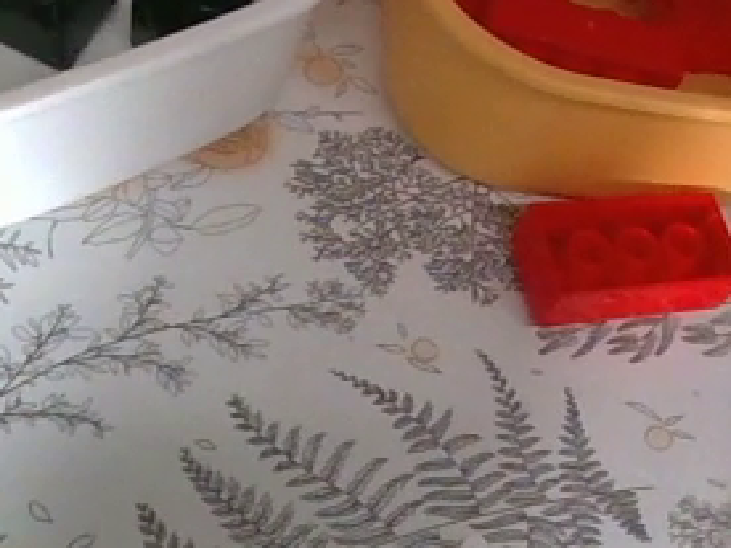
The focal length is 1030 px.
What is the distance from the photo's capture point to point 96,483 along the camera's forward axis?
0.837 ft

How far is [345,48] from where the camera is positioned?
1.141 feet

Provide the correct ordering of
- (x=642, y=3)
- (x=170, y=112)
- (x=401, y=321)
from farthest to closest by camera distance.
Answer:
(x=642, y=3), (x=401, y=321), (x=170, y=112)

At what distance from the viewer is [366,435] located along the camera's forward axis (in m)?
0.276

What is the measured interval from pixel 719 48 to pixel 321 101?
0.463ft

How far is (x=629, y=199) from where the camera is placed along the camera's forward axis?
1.016ft

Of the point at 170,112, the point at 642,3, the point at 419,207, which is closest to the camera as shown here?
the point at 170,112

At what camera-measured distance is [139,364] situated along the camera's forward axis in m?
0.274

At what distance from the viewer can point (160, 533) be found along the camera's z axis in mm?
251

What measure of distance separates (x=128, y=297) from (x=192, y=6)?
0.087 metres

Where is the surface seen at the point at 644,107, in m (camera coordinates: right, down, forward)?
(0.073, -0.043, 0.271)

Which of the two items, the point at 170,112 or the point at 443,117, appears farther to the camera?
the point at 443,117

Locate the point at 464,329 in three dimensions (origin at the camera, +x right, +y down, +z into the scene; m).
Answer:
(0.029, 0.017, 0.300)

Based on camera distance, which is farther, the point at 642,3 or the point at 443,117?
the point at 642,3

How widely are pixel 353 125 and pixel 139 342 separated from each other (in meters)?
0.101

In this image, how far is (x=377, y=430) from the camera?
277 mm

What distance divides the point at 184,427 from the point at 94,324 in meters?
0.037

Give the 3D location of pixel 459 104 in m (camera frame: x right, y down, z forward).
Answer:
(0.027, -0.047, 0.296)

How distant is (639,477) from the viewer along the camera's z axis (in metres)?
0.286

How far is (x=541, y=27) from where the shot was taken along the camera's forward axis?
0.322 metres

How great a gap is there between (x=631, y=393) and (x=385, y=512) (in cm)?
8.6

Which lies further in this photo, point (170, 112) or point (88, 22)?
point (88, 22)

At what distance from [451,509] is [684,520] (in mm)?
69
